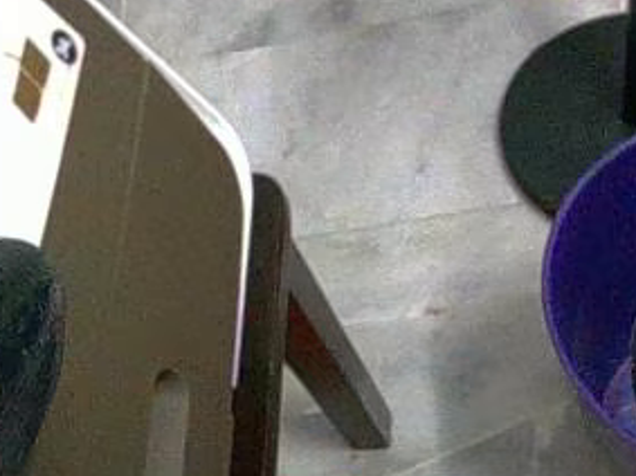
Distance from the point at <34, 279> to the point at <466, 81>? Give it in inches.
That's roughly 38.8 inches.

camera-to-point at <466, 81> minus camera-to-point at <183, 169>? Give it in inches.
The gap is 26.5 inches.

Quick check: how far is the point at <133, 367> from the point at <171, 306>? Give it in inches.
1.3 inches or so.

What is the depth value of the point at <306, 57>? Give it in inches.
I'd estimate 43.7 inches.

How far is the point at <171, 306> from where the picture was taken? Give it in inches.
Depth: 13.3 inches.

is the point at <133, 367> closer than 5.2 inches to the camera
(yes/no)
No

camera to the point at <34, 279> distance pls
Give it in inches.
I'd estimate 3.6 inches.

